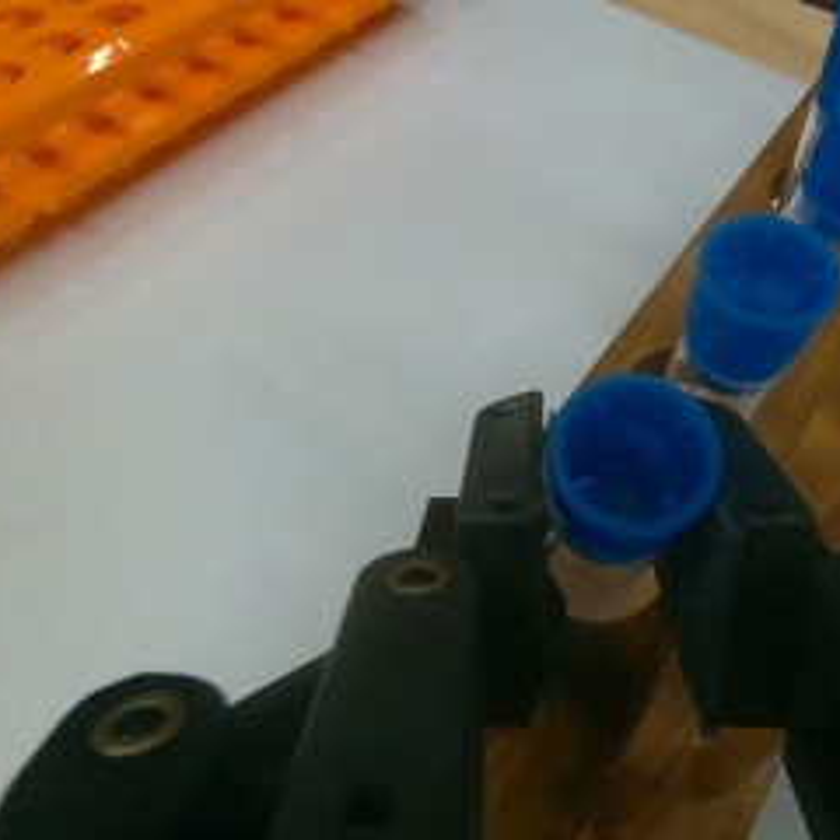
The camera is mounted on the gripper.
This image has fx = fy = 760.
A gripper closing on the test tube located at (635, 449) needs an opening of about 1.7 centimeters.
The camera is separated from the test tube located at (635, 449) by 8.5 centimeters.
